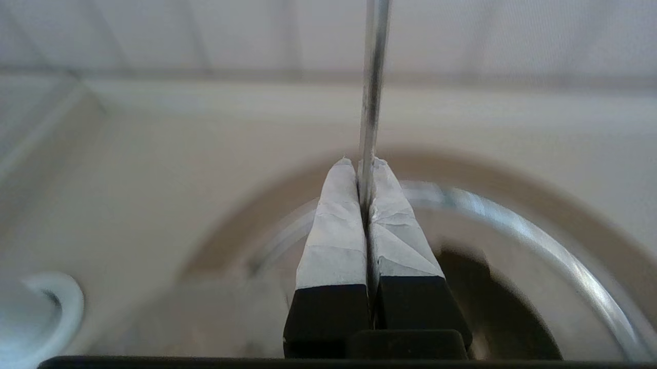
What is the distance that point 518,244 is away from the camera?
0.701ft

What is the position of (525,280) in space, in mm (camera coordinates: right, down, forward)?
(118, 55, 199)

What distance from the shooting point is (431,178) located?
0.799ft

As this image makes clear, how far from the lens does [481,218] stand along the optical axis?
22.8cm

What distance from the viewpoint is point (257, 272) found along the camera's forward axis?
0.198m

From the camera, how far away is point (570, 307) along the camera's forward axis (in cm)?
18.8

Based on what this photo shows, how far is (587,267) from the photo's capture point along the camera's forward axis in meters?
0.196

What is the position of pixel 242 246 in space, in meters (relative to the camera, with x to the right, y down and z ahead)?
(-0.055, 0.036, 0.212)

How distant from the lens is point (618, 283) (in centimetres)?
19.0

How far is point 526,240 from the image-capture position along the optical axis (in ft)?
0.705

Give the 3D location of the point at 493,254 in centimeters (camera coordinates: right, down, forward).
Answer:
(10.4, 4.1, 21.0)

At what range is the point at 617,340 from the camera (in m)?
0.176
